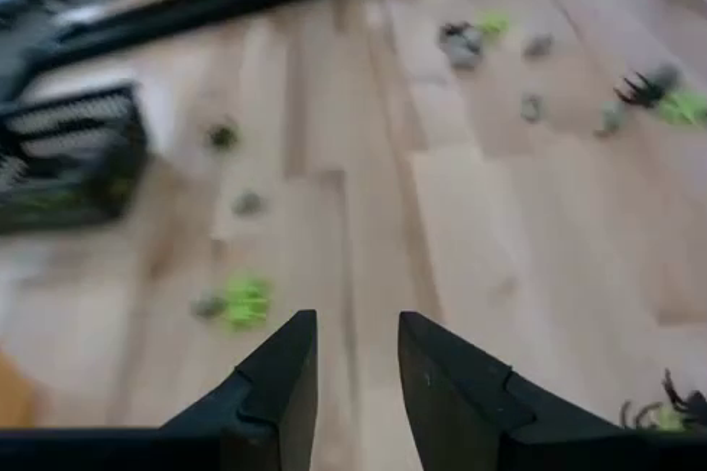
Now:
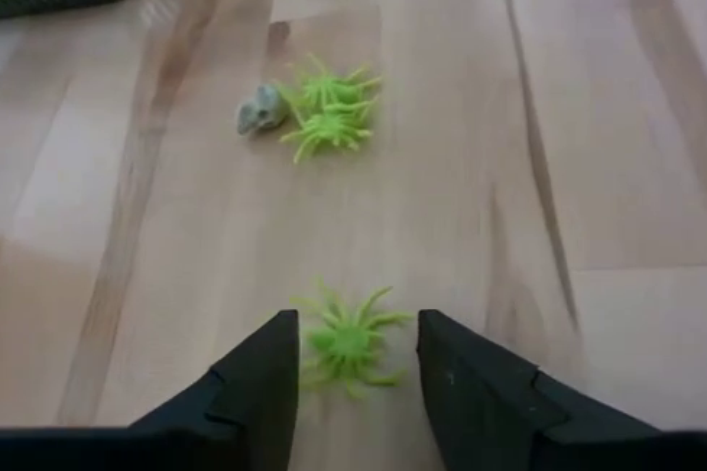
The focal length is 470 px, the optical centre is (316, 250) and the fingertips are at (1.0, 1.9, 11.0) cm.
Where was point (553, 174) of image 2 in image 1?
[355, 335]
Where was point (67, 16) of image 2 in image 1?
[85, 229]
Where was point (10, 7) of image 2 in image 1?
[47, 222]
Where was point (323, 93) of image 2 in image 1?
[241, 292]
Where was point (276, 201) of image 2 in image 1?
[214, 358]
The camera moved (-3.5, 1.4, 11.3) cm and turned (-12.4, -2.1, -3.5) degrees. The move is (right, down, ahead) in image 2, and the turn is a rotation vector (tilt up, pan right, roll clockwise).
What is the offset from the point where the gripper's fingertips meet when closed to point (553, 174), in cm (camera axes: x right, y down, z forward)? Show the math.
In image 1: (355, 335)
Lens distortion: small
With the camera's turn undone = (355, 335) rotated by (12.4, 2.1, 3.5) degrees = (370, 235)
Parallax in x = 370 - 553 = -183 px
Pixels from centre = 370 - 316 = 54 px
Depth = (focal length · move right - pixels from centre · move ahead) / parallax = (470 · (-3.5) - 54 · 11.3) / (-183) = (-1645 - 610.2) / (-183) = -2255.2 / (-183) = 12.3 cm
Right of the camera = (x - centre x) · depth / focal length = (553 - 316) · 12.3 / 470 = 6.2 cm
Down from the camera = (y - centre y) · depth / focal length = (174 - 250) · 12.3 / 470 = -2.0 cm
From the fingertips = (right, down, depth) - fingertips = (6.2, -2.0, 12.3) - (1.0, 1.9, 11.0) = (5.2, -3.9, 1.3) cm
Would closing now pinch that exact spot? no
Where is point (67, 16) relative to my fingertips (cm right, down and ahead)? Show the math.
In image 1: (85, 229)
Lens distortion: small
With the camera's turn undone = (85, 229) rotated by (12.4, 2.1, 3.5) degrees = (103, 112)
Parallax in y = 112 - 16 = 96 px
Pixels from centre = 112 - 250 = -138 px
Depth = (focal length · move down - pixels from centre · move ahead) / parallax = (470 · 1.4 - (-138) · 11.3) / 96 = (658 - (-1559.4)) / 96 = 2217.4 / 96 = 23.1 cm
Right of the camera ≈ -12.4 cm
Down from the camera ≈ -11.6 cm
From the fingertips = (right, down, depth) - fingertips = (-12.4, -11.6, 23.1) - (1.0, 1.9, 11.0) = (-13.4, -13.5, 12.1) cm
Would closing now pinch that exact spot? no
